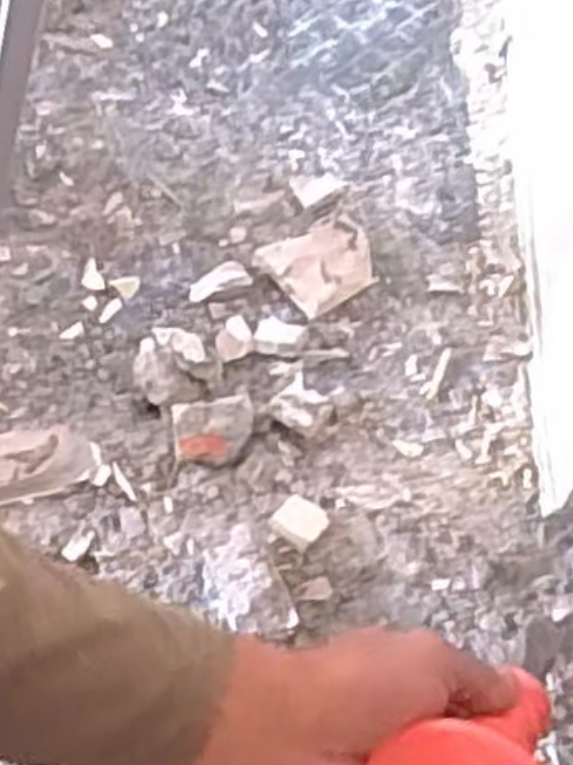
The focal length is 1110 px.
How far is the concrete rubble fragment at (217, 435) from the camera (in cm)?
60.2
